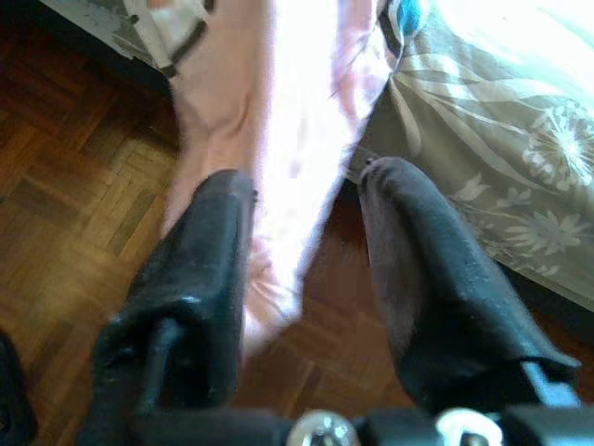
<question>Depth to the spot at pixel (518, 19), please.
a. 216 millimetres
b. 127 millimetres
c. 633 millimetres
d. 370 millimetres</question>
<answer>d. 370 millimetres</answer>
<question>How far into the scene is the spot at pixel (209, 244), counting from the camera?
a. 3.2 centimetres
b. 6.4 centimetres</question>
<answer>b. 6.4 centimetres</answer>
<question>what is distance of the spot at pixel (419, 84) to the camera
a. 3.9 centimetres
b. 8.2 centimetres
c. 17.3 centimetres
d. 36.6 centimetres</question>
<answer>d. 36.6 centimetres</answer>
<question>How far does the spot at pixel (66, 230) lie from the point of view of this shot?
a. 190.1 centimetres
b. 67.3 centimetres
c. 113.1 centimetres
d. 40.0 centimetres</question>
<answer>b. 67.3 centimetres</answer>
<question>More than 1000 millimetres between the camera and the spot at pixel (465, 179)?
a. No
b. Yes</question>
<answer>a. No</answer>
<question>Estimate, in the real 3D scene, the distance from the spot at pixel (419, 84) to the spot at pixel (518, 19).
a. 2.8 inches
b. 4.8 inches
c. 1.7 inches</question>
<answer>b. 4.8 inches</answer>
